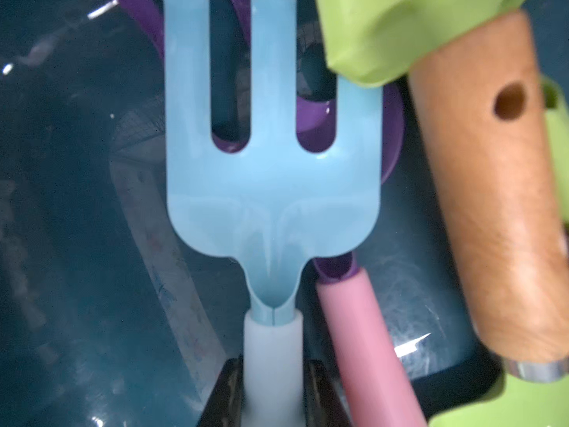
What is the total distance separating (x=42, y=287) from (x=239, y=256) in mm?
91

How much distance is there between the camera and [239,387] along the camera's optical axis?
0.079 meters

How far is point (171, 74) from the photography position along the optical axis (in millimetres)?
77

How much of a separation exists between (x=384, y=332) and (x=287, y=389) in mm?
34

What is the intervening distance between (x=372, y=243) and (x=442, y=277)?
0.091 ft

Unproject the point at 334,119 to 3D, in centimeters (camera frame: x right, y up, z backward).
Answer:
(1.5, 2.7, -8.4)

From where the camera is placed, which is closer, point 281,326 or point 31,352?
point 281,326

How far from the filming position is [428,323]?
3.93 inches

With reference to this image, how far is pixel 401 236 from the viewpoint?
0.319ft

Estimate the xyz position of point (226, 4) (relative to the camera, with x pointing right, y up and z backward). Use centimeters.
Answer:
(-1.9, 6.4, -8.7)

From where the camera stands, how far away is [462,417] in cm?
9.1

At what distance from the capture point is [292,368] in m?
0.075

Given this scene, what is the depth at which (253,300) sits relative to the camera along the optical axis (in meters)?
0.078

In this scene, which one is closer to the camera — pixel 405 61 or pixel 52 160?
pixel 405 61

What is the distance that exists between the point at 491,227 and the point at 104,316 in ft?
0.451

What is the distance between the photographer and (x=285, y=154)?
3.11 inches

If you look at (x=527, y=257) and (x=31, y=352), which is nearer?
(x=527, y=257)

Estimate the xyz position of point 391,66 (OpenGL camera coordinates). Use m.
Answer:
(0.026, 0.033, -0.067)

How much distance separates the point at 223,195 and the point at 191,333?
0.202 ft

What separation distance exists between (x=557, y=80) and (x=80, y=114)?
16.6 centimetres

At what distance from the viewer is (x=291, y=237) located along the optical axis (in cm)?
7.9
